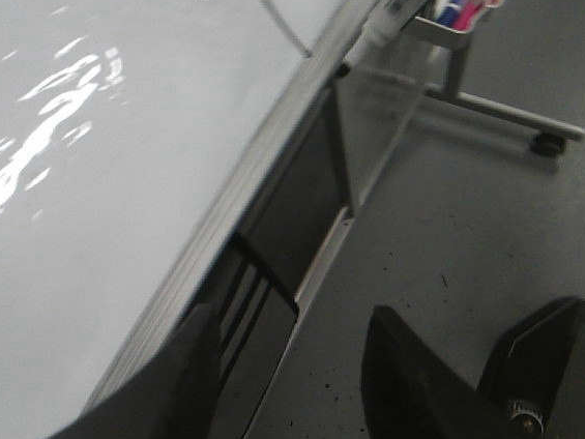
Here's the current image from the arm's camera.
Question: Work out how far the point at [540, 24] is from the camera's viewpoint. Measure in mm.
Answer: 1257 mm

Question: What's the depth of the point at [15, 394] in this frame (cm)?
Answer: 22.6 cm

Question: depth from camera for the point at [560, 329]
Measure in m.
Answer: 0.864 m

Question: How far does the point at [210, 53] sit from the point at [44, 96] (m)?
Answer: 0.086 m

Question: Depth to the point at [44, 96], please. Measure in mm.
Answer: 224 mm

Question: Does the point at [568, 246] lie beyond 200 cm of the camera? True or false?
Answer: false

